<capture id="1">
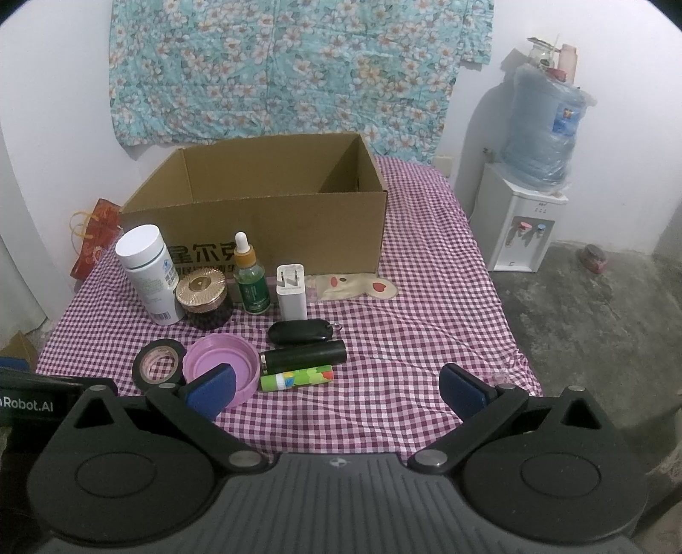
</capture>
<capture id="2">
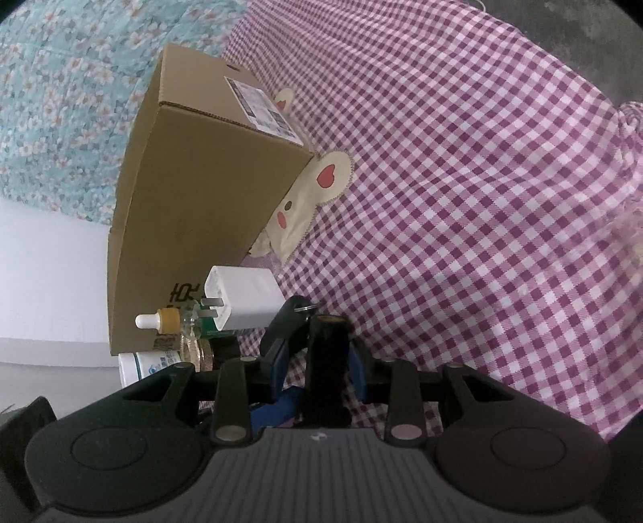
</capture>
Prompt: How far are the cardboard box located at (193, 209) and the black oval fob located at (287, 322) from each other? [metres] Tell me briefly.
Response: Approximately 0.101 m.

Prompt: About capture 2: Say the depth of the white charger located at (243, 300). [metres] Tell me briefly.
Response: Looks like 0.194 m.

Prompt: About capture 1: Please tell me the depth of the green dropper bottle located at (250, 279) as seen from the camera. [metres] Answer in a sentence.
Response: The green dropper bottle located at (250, 279) sits about 0.305 m away.

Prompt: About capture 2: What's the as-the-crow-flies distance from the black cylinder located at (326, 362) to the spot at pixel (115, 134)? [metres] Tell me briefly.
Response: ~1.061 m

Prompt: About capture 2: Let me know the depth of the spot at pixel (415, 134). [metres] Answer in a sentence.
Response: It's about 0.141 m away.

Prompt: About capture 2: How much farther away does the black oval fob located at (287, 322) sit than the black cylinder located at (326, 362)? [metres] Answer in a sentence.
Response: That's about 0.052 m.

